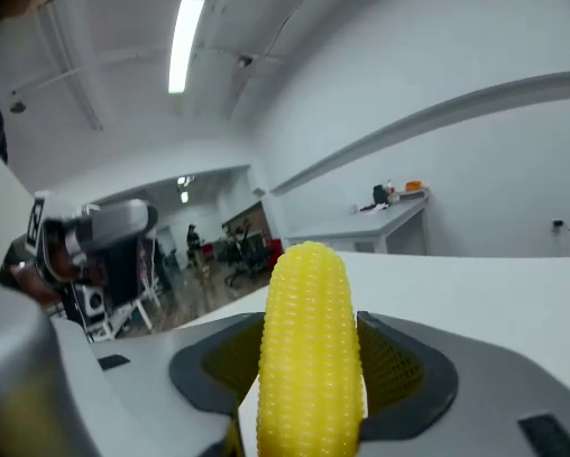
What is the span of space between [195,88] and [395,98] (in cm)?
288.2

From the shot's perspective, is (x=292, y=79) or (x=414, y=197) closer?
(x=414, y=197)

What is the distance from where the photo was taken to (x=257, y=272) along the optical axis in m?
3.437

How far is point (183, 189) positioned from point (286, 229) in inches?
163.36

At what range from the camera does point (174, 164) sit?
2631 millimetres

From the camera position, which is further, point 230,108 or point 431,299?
point 230,108

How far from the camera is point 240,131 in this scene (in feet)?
10.528

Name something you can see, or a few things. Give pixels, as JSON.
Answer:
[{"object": "corn cob", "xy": [311, 368]}]

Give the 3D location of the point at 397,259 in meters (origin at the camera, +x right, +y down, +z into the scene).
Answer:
(0.296, 0.085, 0.385)

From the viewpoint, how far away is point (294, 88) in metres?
2.004

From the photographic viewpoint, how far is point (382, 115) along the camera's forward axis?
1240 mm

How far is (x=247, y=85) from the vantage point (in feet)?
7.348

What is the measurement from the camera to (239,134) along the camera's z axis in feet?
10.503

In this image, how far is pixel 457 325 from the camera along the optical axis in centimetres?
14.0

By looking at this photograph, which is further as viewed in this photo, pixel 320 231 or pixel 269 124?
pixel 269 124

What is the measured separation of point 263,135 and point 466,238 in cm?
340.4

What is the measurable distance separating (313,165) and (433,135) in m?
1.494

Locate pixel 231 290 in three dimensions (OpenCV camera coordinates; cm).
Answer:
(-96.5, 109.1, 291.8)
